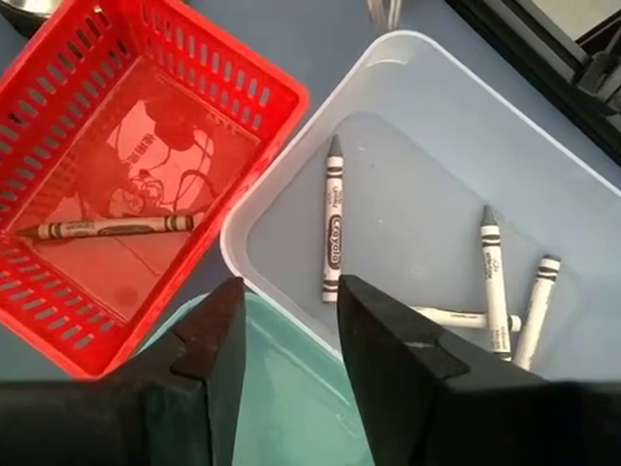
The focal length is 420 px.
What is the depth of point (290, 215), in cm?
22.7
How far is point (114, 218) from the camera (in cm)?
22.2
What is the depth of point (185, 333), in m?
0.074
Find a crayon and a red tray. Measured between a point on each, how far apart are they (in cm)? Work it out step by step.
Crayon: pixel (334, 196), depth ≈ 22.1 cm
Red tray: pixel (132, 122), depth ≈ 23.0 cm
Offset across the image ≈ 11.6 cm
Depth offset = 23.0 − 22.1 = 0.9 cm
Total distance = √(offset across the image² + depth offset²) = √(11.6² + 0.9²) = 11.6 cm
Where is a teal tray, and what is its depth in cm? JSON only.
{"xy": [299, 421], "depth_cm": 21.7}
